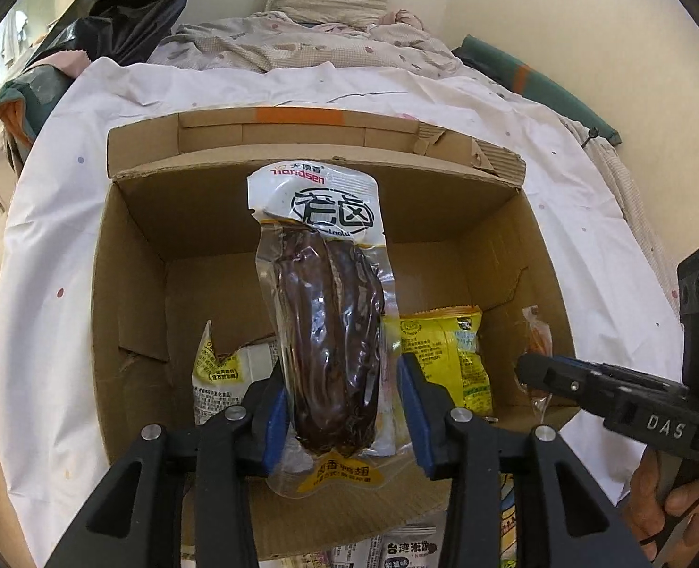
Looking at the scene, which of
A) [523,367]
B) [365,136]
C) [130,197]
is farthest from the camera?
[365,136]

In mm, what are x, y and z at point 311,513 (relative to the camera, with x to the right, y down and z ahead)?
(-19, 116, 112)

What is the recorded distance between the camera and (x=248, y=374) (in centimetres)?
13.8

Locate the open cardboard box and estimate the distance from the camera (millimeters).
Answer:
(132, 267), 130 millimeters

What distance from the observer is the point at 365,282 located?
0.374 ft

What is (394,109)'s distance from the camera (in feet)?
1.629

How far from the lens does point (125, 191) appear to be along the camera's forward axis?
0.370 ft

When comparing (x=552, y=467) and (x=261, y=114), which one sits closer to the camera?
(x=552, y=467)

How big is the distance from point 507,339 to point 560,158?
0.576 metres

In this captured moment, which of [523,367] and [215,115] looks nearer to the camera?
[523,367]

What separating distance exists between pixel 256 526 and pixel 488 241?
0.884 feet

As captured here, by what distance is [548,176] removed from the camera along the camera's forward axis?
0.503 meters

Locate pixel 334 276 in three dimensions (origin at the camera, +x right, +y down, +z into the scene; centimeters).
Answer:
(-0.5, -0.3, 11.0)

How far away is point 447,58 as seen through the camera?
2.524ft

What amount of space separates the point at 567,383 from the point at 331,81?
68.0 centimetres

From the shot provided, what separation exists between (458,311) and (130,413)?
9.01 inches

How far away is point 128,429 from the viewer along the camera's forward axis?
0.092m

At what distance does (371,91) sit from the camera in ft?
1.767
